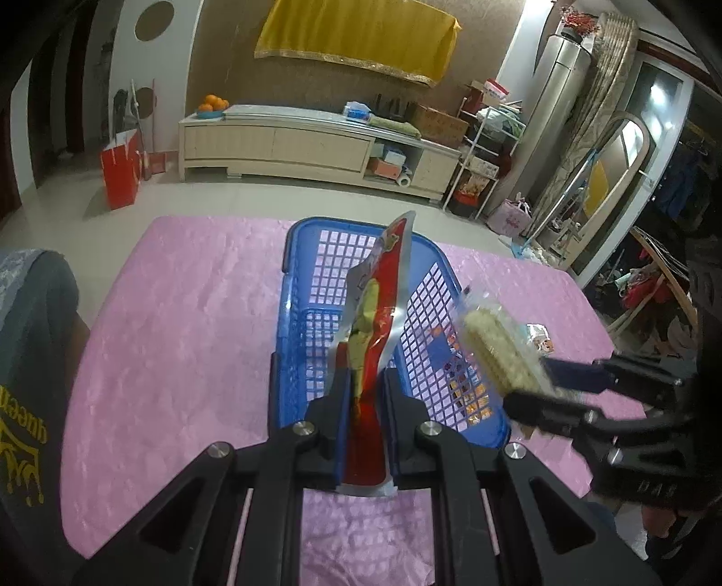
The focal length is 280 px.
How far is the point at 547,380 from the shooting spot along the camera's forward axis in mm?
137

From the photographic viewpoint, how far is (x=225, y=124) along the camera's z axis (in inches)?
43.57

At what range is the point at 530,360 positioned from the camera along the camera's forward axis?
135mm

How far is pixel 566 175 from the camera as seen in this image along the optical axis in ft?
4.90

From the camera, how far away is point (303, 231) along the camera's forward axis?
0.928 ft

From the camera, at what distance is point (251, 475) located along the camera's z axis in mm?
61

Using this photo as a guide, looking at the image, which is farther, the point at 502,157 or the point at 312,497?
the point at 502,157

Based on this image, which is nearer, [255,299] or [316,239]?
[316,239]

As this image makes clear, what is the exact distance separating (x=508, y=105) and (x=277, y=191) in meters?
1.62

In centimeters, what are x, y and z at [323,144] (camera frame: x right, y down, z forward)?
(-23.4, -87.7, 135.1)

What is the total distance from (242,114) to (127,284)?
1.29 meters

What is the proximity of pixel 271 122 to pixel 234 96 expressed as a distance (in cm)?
50.2

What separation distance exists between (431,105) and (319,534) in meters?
2.13

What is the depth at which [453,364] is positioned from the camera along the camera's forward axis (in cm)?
26.0

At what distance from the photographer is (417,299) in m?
0.34

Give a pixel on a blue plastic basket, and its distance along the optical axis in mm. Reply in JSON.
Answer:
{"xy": [316, 289], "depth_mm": 354}

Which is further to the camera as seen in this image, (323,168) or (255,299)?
(323,168)

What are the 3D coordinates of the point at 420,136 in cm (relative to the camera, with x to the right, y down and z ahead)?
(32.8, -98.9, 141.7)
